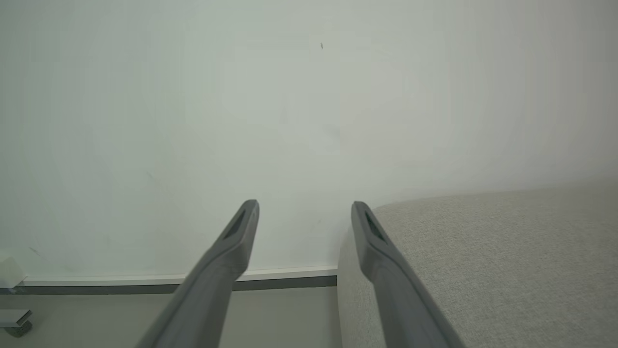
Between the surface at [402, 214] and the surface at [422, 131], which is further from where the shot was taken?
surface at [422, 131]

Which object, the surface at [524, 228] or the surface at [388, 152], has more distance to the camera?
surface at [388, 152]

Compare the surface at [81, 154] with the surface at [444, 54]: which one is closer to the camera?
surface at [444, 54]

how far away is the surface at [62, 91] from the camera in this shot
Report lengths in cm. Leave out the unit.
45.5

